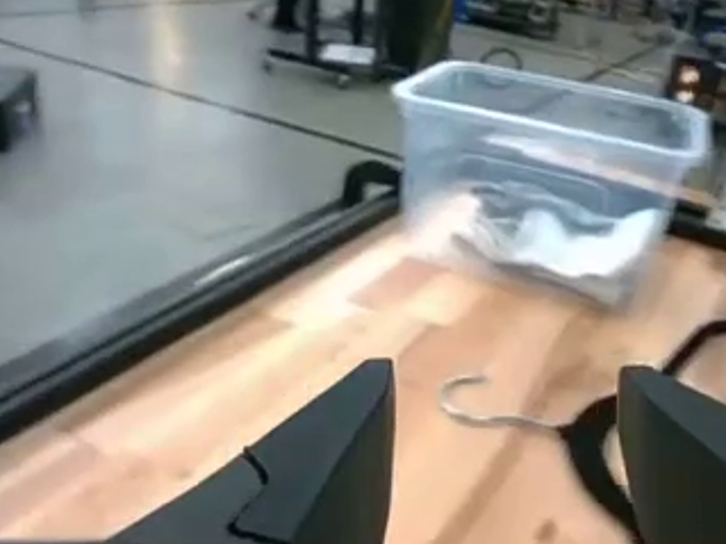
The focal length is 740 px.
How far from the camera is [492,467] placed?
16.25 inches

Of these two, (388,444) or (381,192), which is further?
(381,192)

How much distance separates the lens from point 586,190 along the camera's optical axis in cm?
59.9

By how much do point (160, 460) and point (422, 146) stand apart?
0.351 metres

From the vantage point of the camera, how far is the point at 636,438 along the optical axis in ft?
0.314

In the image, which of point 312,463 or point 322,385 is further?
point 322,385

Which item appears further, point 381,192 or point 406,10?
point 406,10

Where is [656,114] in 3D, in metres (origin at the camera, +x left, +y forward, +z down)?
(-0.266, 0.641, -0.142)

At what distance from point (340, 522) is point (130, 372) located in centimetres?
44.2

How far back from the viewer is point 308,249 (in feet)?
2.067

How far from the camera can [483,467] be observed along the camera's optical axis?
41.3cm

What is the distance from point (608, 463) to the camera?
1.384 feet

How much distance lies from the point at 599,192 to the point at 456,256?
140 millimetres

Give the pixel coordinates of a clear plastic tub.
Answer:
(549, 167)

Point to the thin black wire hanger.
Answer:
(590, 444)

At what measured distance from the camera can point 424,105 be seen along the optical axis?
0.611 meters

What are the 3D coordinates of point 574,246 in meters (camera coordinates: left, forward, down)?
(-0.184, 0.625, -0.022)

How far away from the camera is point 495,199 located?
0.644 meters

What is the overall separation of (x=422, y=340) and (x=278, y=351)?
3.98 inches
